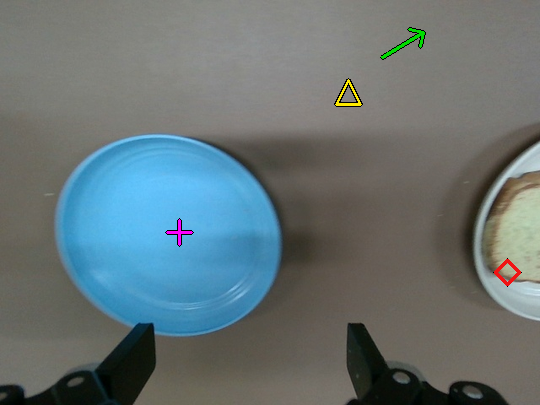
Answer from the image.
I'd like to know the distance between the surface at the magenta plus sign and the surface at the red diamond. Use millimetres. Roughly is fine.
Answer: Roughly 321 mm
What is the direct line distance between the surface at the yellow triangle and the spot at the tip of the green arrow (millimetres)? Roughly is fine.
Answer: Roughly 75 mm
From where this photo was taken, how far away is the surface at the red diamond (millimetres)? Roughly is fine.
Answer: Roughly 316 mm
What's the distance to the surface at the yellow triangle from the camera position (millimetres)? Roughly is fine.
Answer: Roughly 279 mm
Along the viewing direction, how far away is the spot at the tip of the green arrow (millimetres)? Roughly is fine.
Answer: Roughly 264 mm
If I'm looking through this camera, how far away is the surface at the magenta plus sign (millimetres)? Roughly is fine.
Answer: Roughly 315 mm
